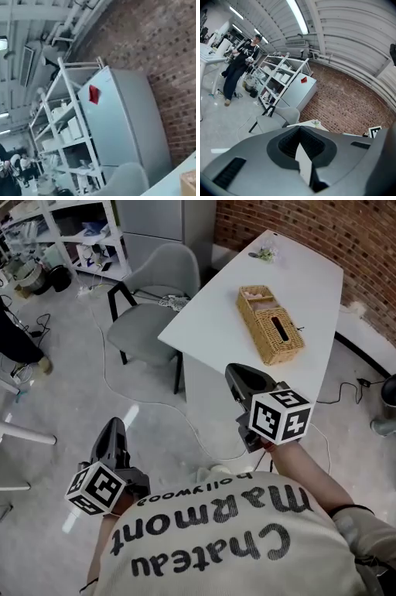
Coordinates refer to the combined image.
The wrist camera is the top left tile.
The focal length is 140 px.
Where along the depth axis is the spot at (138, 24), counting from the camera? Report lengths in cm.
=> 164.5 cm
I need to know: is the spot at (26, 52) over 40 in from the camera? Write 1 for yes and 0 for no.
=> 1
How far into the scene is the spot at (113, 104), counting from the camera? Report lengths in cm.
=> 121.1 cm
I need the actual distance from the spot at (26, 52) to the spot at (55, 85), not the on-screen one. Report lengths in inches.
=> 35.7 in
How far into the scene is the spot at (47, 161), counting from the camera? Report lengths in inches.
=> 112.2 in
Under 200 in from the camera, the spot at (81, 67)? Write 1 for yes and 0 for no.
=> 1
